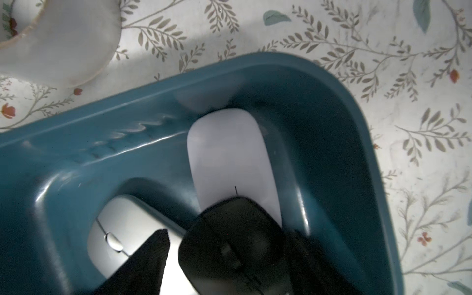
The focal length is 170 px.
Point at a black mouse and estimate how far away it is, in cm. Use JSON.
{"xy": [231, 258], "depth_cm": 9.3}
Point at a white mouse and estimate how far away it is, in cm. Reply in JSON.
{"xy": [126, 222], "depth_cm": 11.7}
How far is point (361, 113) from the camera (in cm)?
7.6
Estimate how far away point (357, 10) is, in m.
0.137
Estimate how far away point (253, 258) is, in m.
0.094
